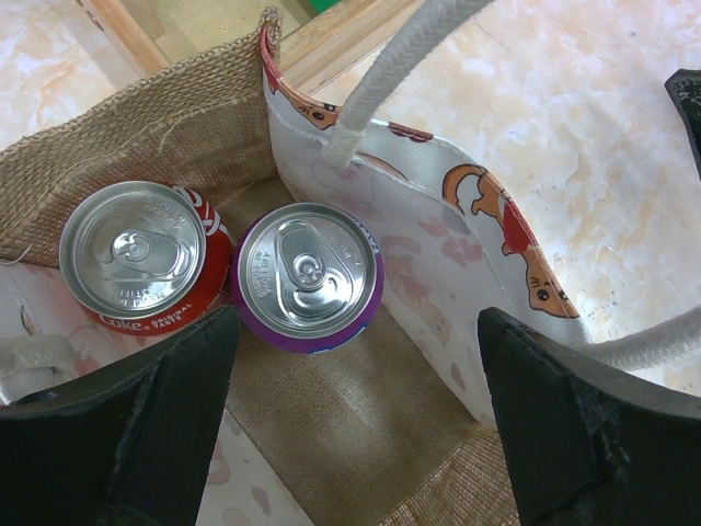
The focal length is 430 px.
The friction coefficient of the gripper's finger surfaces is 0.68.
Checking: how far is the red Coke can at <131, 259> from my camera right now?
Roughly 16.0 cm from the viewpoint.

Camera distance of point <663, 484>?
6.1 cm from the camera.

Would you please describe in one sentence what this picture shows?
A gripper with two fingers is positioned over an open fabric bag with rope handles and a cartoon animal print, which holds a red Coke can and a purple-rimmed can.

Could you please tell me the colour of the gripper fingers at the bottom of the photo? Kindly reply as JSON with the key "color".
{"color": "black"}

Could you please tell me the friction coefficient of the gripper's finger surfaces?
It is 0.68.

